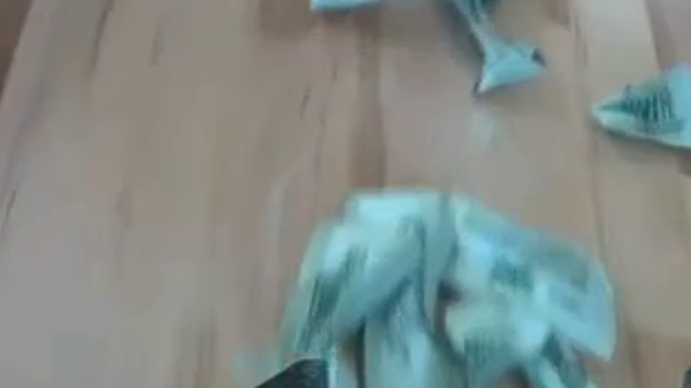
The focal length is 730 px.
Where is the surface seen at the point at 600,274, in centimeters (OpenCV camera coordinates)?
(8.0, 2.5, 22.0)

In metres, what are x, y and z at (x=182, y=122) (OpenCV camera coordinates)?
(-0.043, -0.019, 0.208)

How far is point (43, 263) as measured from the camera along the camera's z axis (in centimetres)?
17.5

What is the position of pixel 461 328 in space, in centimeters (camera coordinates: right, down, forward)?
(3.2, 3.7, 19.4)

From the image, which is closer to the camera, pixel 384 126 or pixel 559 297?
pixel 559 297

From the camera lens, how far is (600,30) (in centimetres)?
30.1

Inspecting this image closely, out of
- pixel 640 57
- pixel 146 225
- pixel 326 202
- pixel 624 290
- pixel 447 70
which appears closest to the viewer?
pixel 146 225

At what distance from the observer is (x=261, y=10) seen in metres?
0.24

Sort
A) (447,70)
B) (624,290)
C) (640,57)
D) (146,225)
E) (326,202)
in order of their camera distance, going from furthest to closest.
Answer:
1. (640,57)
2. (447,70)
3. (624,290)
4. (326,202)
5. (146,225)

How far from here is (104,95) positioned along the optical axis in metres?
0.20

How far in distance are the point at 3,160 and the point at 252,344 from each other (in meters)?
0.07

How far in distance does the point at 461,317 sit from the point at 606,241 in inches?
2.87

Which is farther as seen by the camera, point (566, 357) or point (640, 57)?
point (640, 57)

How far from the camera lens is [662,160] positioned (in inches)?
10.66

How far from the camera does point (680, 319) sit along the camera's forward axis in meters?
0.23

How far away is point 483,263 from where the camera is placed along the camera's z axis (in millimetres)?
210

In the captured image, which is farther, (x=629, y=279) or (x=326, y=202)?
(x=629, y=279)

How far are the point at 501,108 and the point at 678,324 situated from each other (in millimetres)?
96

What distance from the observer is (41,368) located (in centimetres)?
16.3

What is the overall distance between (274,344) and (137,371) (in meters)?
0.03

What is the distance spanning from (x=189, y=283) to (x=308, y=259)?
32 millimetres

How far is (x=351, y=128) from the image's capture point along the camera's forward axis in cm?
22.7
